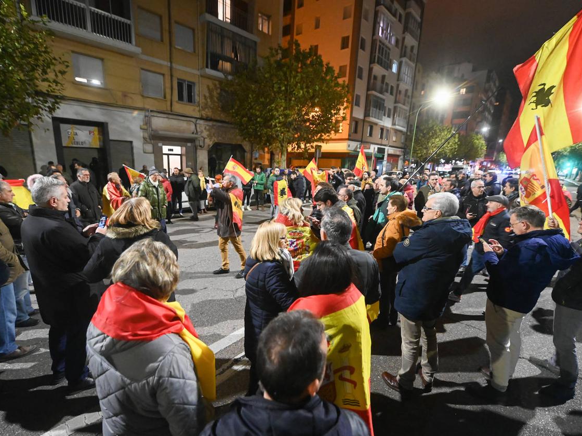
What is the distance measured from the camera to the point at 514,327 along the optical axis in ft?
9.50

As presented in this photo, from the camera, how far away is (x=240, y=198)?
6.12 m

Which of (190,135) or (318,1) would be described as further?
(318,1)

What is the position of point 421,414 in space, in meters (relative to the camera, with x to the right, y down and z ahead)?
(1.25, 1.89, 2.77)

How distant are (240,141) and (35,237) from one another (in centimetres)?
1954

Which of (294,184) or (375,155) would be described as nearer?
(294,184)

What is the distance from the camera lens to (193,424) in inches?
54.7

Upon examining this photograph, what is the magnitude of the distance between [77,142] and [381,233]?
16.3 meters

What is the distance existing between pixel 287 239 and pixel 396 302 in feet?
4.58

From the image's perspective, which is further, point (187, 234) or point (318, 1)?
point (318, 1)

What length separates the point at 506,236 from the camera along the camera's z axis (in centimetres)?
495

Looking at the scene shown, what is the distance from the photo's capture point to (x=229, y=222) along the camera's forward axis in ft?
18.5

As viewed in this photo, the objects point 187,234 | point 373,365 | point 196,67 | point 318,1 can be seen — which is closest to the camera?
point 373,365

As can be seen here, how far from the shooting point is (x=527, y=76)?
416 cm

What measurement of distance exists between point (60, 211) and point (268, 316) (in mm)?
2165

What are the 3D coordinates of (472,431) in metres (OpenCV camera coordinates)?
(1.63, 1.92, 2.61)

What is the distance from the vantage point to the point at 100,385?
144 centimetres

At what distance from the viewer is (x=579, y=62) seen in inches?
141

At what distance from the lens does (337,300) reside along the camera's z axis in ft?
5.91

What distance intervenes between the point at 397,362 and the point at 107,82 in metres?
17.5

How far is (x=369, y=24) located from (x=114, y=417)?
125 ft

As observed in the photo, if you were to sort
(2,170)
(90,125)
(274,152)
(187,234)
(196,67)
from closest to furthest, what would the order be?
(187,234), (2,170), (90,125), (196,67), (274,152)

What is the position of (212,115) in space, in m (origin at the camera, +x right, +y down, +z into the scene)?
(-5.29, -6.86, 18.98)
